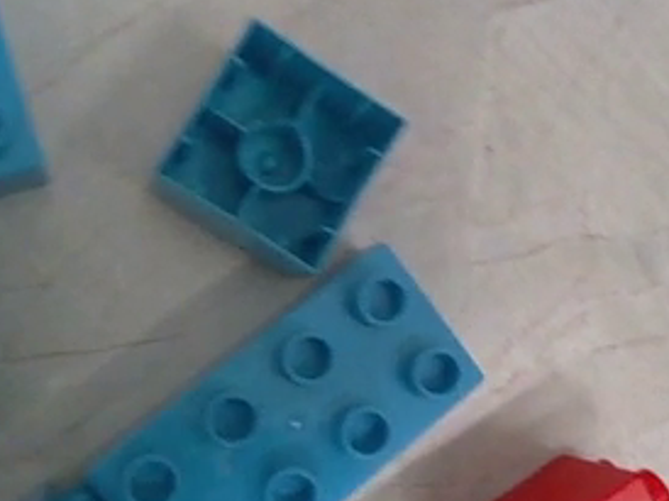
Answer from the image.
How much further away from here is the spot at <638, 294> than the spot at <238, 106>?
about 1.1 in
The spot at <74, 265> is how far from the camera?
about 6.9 in
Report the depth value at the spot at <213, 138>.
about 6.8 in
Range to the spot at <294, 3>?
about 7.5 in
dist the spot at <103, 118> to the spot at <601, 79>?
about 4.0 in
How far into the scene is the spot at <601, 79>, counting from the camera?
about 8.0 in
